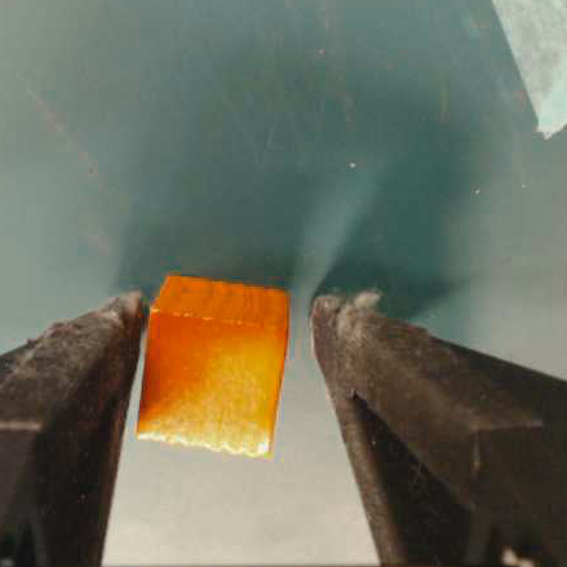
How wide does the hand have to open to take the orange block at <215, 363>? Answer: 27 millimeters
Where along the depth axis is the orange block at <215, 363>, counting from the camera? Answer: 147 millimeters
